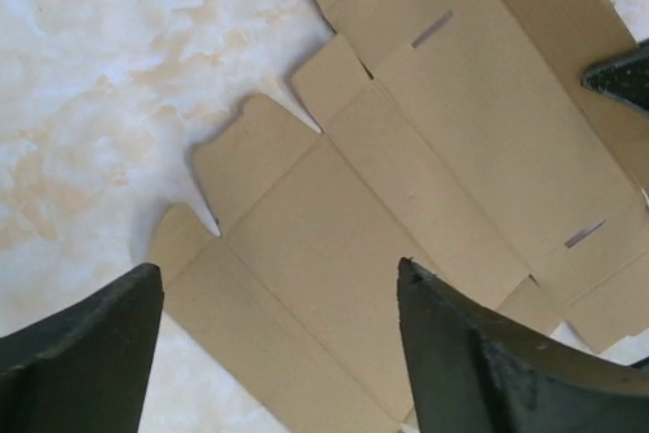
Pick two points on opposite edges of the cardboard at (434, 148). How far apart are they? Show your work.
True size ≈ 29.2 cm
Edges: (190, 332), (615, 13)
Size in the image = √((615 − 190)² + (332 − 13)²) = 531 px
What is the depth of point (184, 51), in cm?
28.3
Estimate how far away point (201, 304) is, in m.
0.283
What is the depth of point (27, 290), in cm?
25.1
